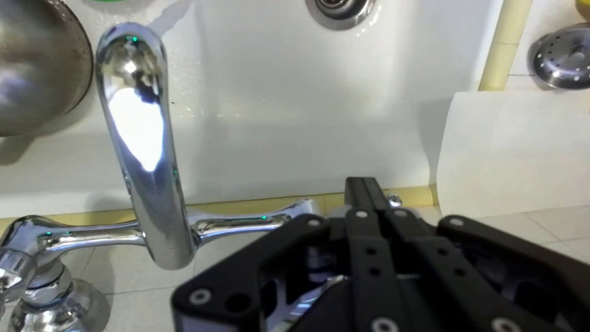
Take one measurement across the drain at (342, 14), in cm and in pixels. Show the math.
Physical span: about 8.7 cm
Edges: (311, 14), (368, 14)
Span in pixels = 368 - 311 = 57 px
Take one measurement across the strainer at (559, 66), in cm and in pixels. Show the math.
Physical span: about 6.3 cm
Edges: (559, 30), (559, 88)
Span in pixels = 88 - 30 = 58 px
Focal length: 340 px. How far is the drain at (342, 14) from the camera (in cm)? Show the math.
Distance = focal length * physical span / span in pixels = 340 * 8.7 / 57 = 51.9 cm
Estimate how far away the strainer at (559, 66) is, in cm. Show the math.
Distance = focal length * physical span / span in pixels = 340 * 6.3 / 58 = 36.9 cm
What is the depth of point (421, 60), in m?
0.50
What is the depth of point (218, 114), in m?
0.53
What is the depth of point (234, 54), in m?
0.51
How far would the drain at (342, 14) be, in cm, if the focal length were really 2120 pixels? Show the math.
Distance = focal length * physical span / span in pixels = 2120 * 8.7 / 57 = 323.6 cm
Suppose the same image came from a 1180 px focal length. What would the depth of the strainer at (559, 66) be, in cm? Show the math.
Distance = focal length * physical span / span in pixels = 1180 * 6.3 / 58 = 128.2 cm
